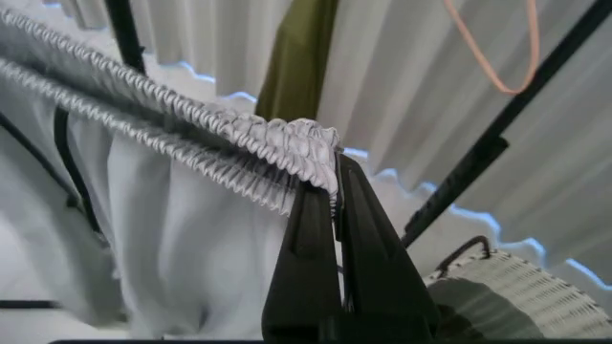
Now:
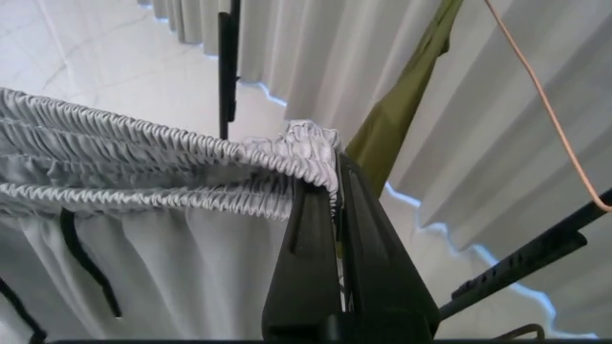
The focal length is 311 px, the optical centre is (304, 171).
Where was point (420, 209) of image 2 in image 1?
[368, 160]
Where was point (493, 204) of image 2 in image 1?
[432, 139]
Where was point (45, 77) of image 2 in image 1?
out of view
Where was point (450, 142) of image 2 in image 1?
[383, 87]
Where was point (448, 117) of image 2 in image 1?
[376, 62]
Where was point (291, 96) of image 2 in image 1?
[217, 73]
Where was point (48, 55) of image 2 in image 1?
out of view
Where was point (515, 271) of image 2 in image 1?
[454, 190]
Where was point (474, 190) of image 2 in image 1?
[413, 130]
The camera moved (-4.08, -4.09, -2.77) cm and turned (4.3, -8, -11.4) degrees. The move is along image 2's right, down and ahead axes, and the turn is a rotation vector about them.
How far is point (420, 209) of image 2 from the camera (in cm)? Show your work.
Same point in image 1: (368, 160)
Lens distortion: small
With the camera's turn undone = (368, 160) rotated by (-4.3, 8, 11.4) degrees = (413, 201)
Disparity in y = 201 - 209 = -8 px, too small to triangulate
Estimated depth: about 136.5 cm
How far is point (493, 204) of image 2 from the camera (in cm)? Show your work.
Same point in image 1: (432, 139)
Lens distortion: small
With the camera's turn undone = (432, 139) rotated by (-4.3, 8, 11.4) degrees = (487, 193)
Disparity in y = 193 - 204 = -11 px
Pixels from centre = 193 - 171 = 22 px
Depth = (focal length * move down - pixels from centre * move ahead) / disparity = (311 * (-4.09) - 22 * (-2.77)) / (-11) = (-1271.99 - (-60.94)) / (-11) = -1211.05 / (-11) = 110.1 cm
